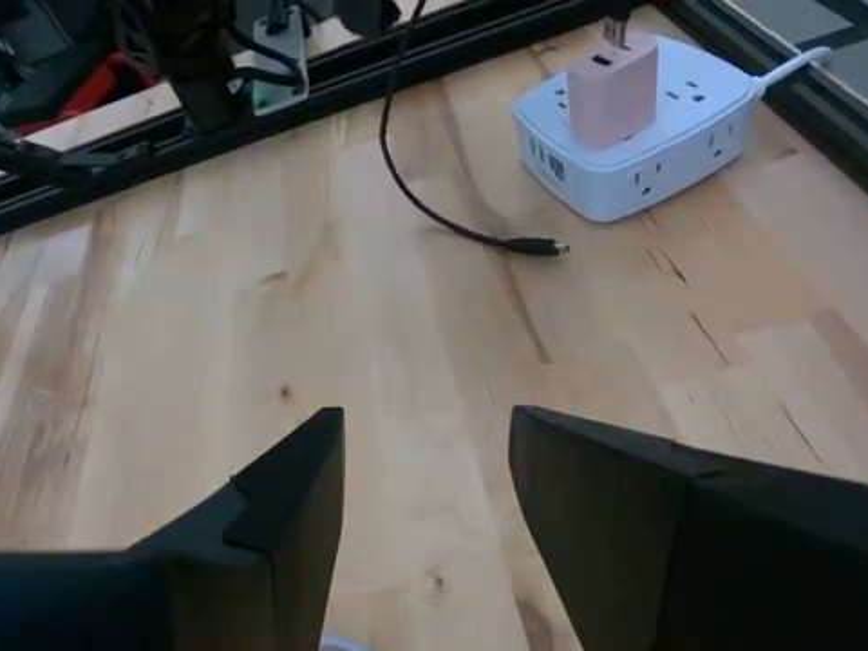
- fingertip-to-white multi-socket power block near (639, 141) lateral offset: 132 millimeters to the right.
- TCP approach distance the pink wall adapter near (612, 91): 220 millimeters.
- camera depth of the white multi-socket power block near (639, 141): 308 millimeters.
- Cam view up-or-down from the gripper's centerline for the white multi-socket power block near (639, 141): Up.
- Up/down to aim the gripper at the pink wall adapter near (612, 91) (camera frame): Up.
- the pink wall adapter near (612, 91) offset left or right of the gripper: 111 millimeters to the right.
